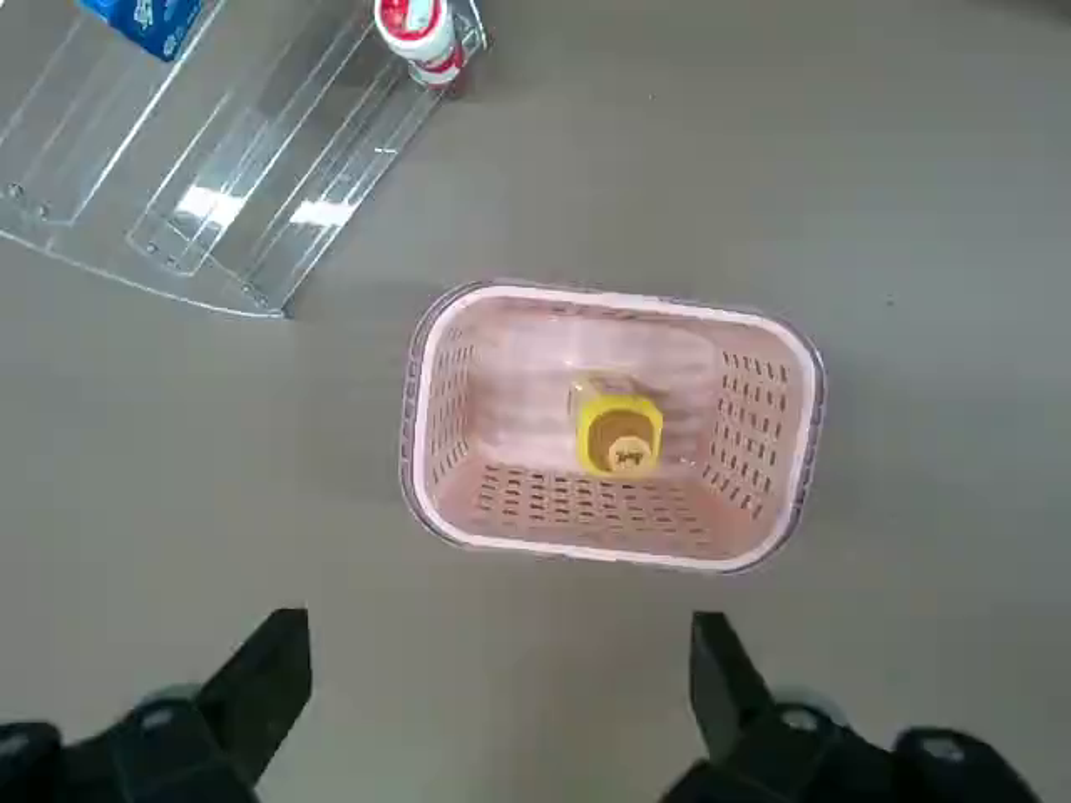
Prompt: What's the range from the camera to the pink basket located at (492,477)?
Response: about 0.606 meters

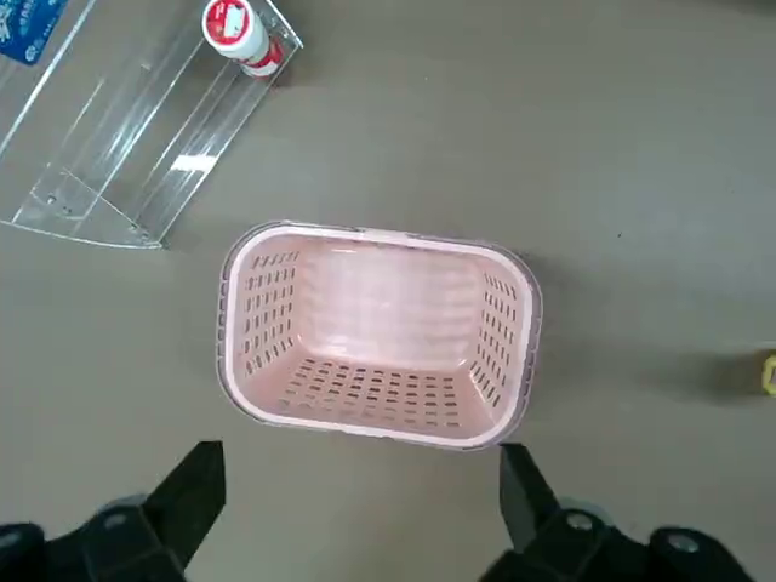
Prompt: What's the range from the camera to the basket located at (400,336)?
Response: about 0.613 meters

